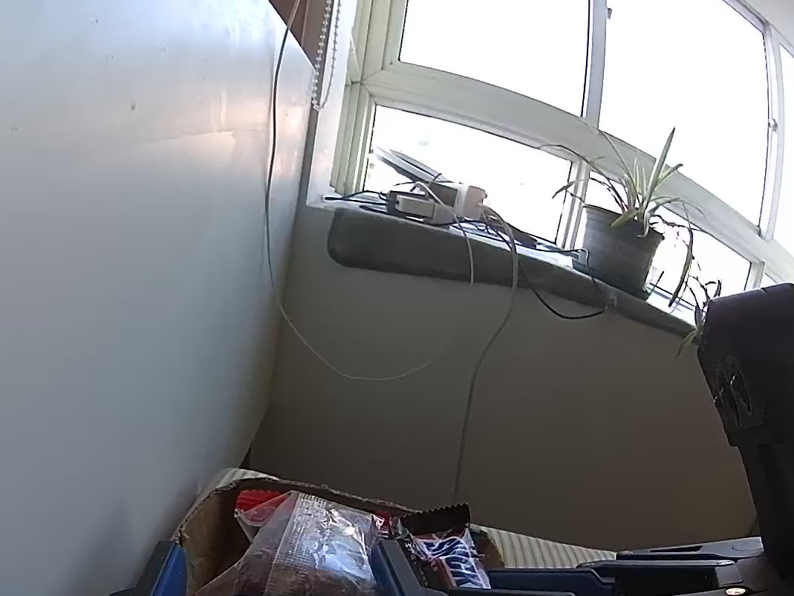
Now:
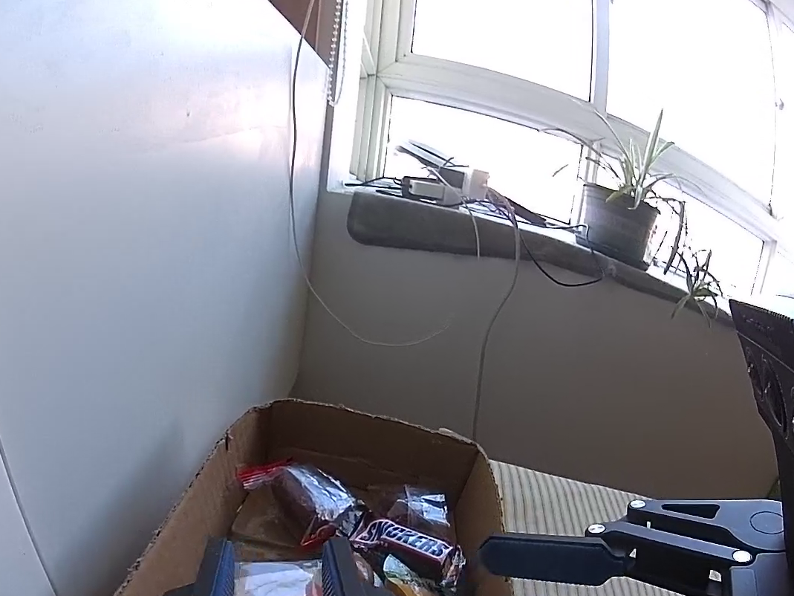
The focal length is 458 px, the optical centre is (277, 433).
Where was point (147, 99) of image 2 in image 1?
[66, 83]
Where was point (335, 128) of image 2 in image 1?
[318, 134]
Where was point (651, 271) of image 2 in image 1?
[654, 302]
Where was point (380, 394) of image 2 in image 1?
[358, 431]
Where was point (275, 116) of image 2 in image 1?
[251, 117]
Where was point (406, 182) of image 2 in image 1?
[393, 197]
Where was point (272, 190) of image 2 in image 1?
[246, 203]
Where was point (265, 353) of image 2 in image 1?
[232, 394]
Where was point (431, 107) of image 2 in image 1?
[418, 118]
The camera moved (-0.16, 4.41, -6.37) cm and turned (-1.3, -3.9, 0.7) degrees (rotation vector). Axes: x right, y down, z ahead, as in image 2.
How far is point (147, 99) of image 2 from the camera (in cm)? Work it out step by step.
Same point in image 1: (66, 83)
Lens distortion: too large to triangulate
Estimated depth ≈ 17.5 cm
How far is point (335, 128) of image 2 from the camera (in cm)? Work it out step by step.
Same point in image 1: (318, 134)
Lens distortion: too large to triangulate
Estimated depth ≈ 57.8 cm
